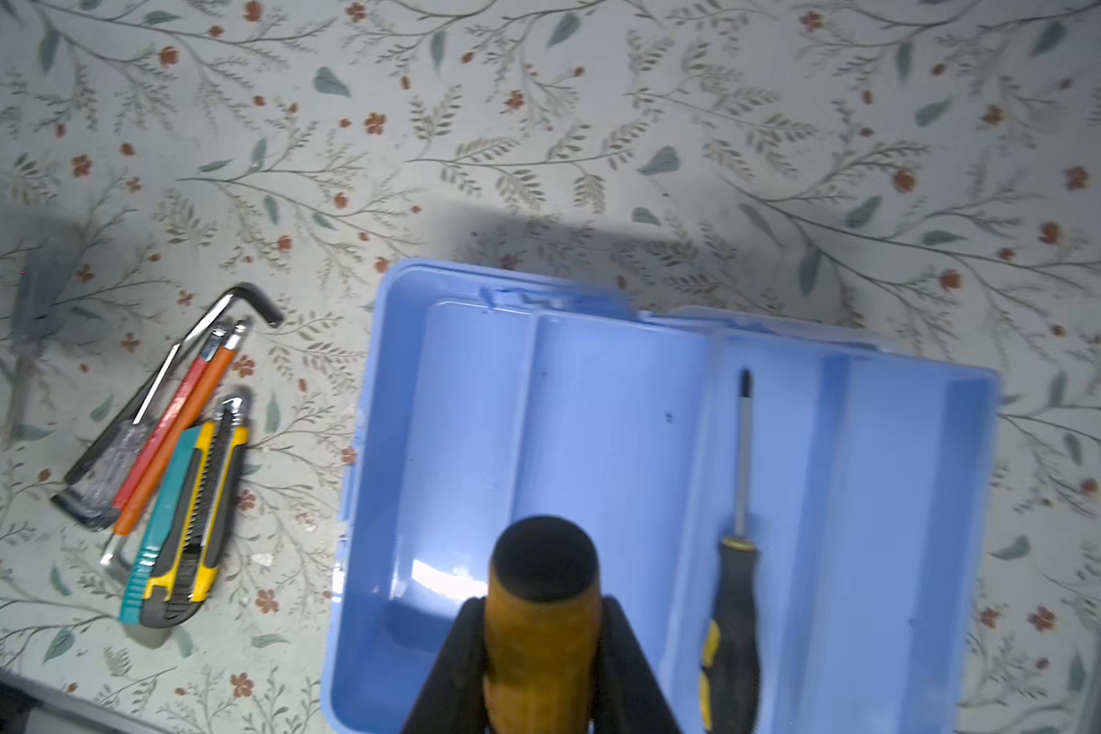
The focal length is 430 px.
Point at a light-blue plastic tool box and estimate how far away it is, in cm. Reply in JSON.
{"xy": [541, 399], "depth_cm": 24.1}
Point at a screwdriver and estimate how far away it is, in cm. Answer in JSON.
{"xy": [729, 685], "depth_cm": 18.9}
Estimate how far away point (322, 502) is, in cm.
32.9
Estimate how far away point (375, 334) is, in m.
0.252
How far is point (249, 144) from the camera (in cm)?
33.2
